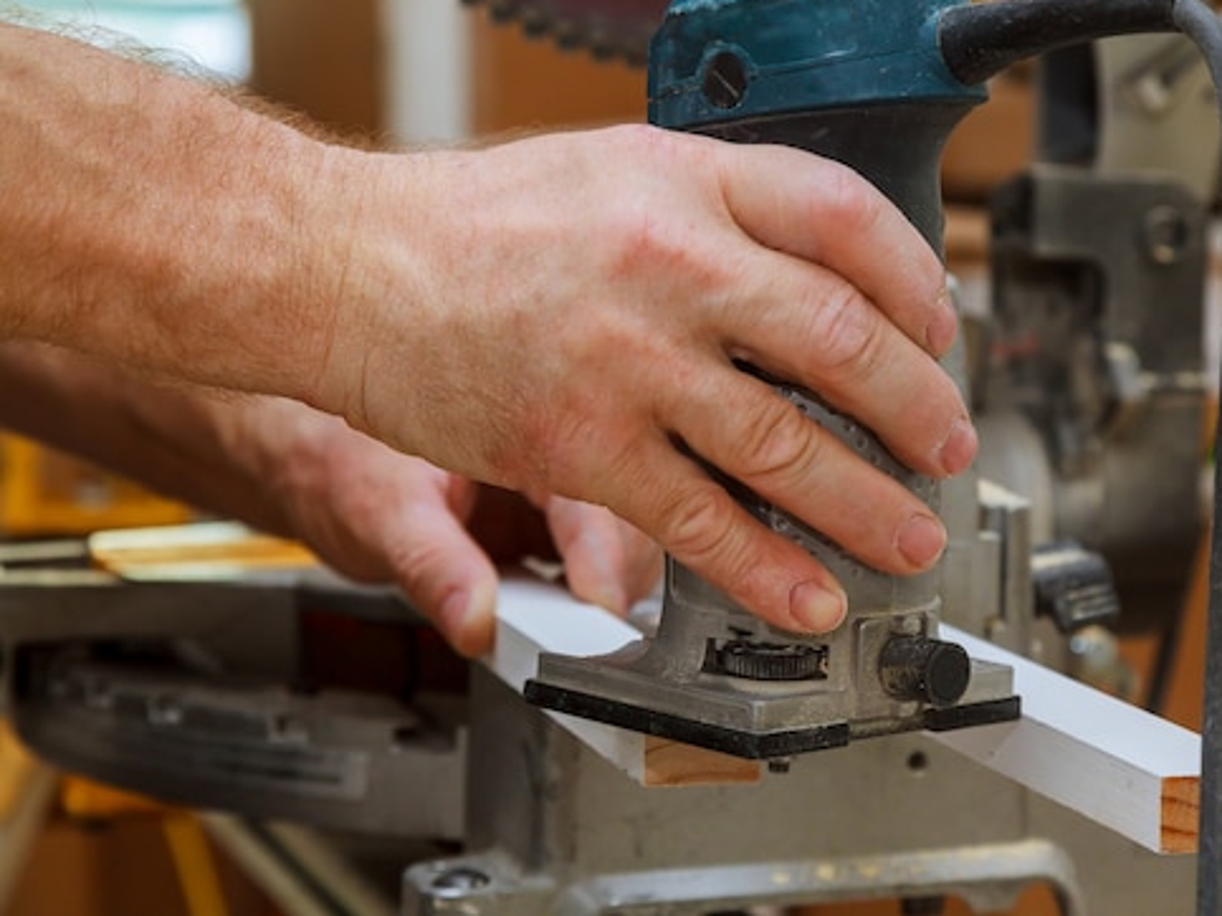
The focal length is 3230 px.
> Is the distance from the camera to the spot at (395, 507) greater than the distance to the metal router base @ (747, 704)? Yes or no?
yes
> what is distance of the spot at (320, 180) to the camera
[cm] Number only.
77.8
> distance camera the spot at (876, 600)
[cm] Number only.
79.5
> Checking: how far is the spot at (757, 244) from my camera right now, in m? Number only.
0.762
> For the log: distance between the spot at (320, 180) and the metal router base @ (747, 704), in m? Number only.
0.163
